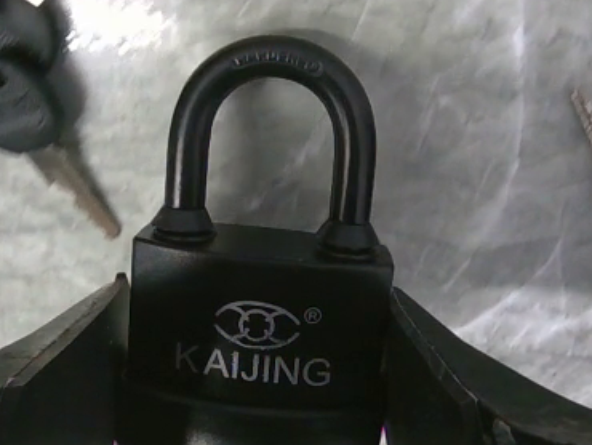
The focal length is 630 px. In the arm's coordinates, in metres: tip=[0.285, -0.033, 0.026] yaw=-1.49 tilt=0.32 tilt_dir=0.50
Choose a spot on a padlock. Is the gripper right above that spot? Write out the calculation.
Padlock: pixel (253, 375)
Going straight down, the gripper lands at: (251, 297)
Gap right in the picture ≈ 0.007 m
Gap up in the picture ≈ 0.008 m, after correcting for the viewing angle (in raw pixels, the point is below the landing spot)
Picture right, in the arm's axes = (cos(yaw), sin(yaw)) = (cos(-1.49), sin(-1.49)) = (0.081, -0.997)
Picture up, in the arm's axes = (-sin(yaw), cos(yaw)) = (0.997, 0.081)
Move = gap right · picture right + gap up · picture up = 0.007 · (0.081, -0.997) + 0.008 · (0.997, 0.081) = (0.009, -0.006) m
New position = tip + move = (0.285, -0.033) + (0.009, -0.006) = (0.294, -0.039) m
Length of the move = √(0.009² + (-0.006)²) = 0.011 m
Lined up (within 0.02 m)? 0.011 < 0.02, so yes
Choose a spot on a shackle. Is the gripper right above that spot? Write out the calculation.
Shackle: pixel (288, 58)
Going straight down, the gripper lands at: (251, 297)
Gap right in the picture ≈ 0.009 m
Gap up in the picture ≈ 0.059 m
Picture right, in the arm's axes = (cos(yaw), sin(yaw)) = (cos(-1.49), sin(-1.49)) = (0.081, -0.997)
Picture up, in the arm's axes = (-sin(yaw), cos(yaw)) = (0.997, 0.081)
Move = gap right · picture right + gap up · picture up = 0.009 · (0.081, -0.997) + 0.059 · (0.997, 0.081) = (0.060, -0.004) m
New position = tip + move = (0.285, -0.033) + (0.060, -0.004) = (0.345, -0.037) m
Length of the move = √(0.060² + (-0.004)²) = 0.060 m
Lined up (within 0.02 m)? 0.060 ≥ 0.02, so no
